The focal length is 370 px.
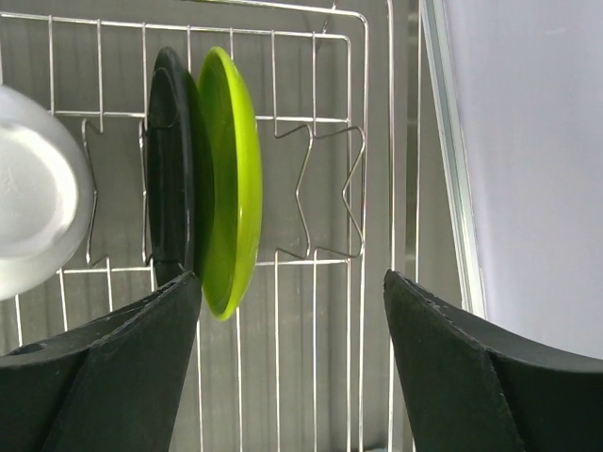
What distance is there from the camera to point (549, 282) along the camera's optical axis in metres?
0.306

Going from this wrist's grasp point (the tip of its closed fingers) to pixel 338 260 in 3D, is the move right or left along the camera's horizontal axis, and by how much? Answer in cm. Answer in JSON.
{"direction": "right", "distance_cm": 3.5}

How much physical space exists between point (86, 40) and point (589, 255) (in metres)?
0.400

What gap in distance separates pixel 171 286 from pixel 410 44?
29.1cm

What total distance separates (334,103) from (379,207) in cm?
9.4

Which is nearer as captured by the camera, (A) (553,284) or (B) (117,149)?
(B) (117,149)

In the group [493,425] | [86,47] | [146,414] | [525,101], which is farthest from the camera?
[525,101]

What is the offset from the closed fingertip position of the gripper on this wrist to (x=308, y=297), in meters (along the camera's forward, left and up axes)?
(0.161, -0.010, -0.037)

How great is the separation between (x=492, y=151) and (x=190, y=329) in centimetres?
31.7

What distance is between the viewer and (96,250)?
28.0 cm

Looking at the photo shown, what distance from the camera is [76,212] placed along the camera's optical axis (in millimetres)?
176

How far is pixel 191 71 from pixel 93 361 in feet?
0.841

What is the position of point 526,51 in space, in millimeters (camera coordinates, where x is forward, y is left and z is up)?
(281, -173, 137)

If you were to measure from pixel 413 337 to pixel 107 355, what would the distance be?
3.30 inches

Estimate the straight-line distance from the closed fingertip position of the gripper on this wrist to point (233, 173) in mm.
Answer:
50

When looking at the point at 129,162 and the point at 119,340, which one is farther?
the point at 129,162

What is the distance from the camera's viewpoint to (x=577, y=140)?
0.257m

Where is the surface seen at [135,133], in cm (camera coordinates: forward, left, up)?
(27.6, 12.5, 7.2)

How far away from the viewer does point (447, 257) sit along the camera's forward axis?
1.088 feet

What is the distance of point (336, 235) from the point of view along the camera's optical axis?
1.018 feet

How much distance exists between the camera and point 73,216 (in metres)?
0.173

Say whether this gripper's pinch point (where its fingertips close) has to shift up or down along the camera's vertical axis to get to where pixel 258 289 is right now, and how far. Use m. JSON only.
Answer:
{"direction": "down", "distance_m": 0.029}

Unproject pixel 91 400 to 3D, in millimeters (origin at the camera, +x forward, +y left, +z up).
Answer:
(69, 40, -32)

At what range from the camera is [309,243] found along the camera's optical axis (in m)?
0.305

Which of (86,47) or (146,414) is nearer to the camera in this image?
(146,414)

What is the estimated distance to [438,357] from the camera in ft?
0.306

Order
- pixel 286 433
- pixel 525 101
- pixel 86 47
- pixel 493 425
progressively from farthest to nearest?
pixel 286 433 > pixel 525 101 > pixel 86 47 > pixel 493 425
